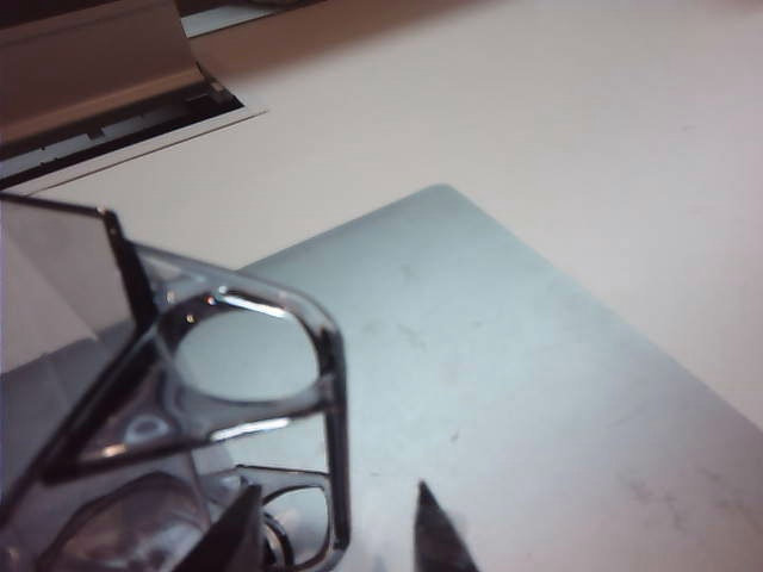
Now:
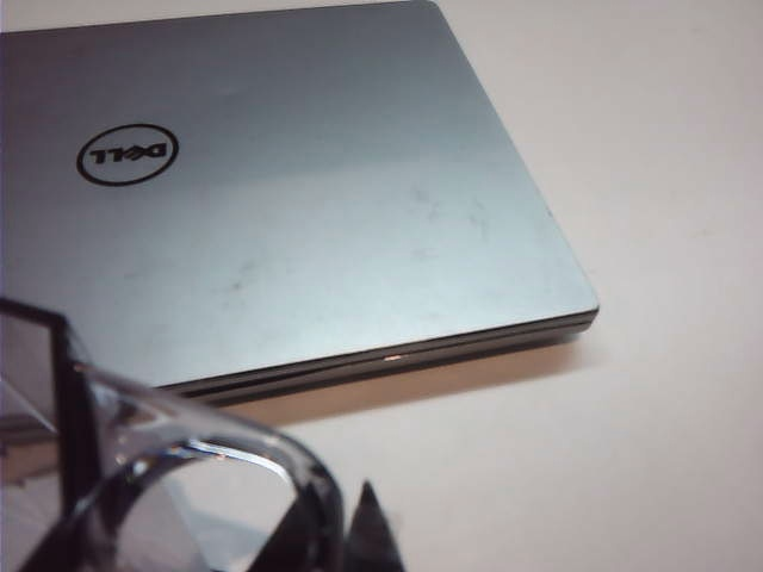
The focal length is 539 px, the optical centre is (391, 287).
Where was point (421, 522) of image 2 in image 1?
out of view
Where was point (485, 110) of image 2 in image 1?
[608, 317]
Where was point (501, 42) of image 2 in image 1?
[523, 200]
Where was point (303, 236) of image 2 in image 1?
out of view
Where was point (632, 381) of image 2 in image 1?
out of view
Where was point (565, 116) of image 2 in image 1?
[653, 275]
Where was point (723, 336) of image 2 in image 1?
out of view
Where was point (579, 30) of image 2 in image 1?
[588, 161]
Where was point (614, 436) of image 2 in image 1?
out of view
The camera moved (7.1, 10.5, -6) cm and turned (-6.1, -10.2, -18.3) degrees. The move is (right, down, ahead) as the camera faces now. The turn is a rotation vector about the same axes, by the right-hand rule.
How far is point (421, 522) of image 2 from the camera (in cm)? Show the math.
Match in image 1: out of view, so can't triangulate
Depth by eye ≈ 16.0 cm
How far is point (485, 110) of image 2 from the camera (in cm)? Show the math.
Match in image 1: (608, 317)
Lens distortion: small
Without the rotation = (608, 317) rotated by (6.1, 10.2, 18.3) degrees = (712, 349)
Disparity in y = 349 − 110 = 239 px
Pixels from centre = 349 − 287 = 62 px
Depth = (focal length × move down − pixels from centre × move ahead) ÷ disparity = (539 × 10.5 − 62 × (-6)) ÷ 239 = (5659.5 − (-372)) ÷ 239 = 6031.5 ÷ 239 = 25.2 cm
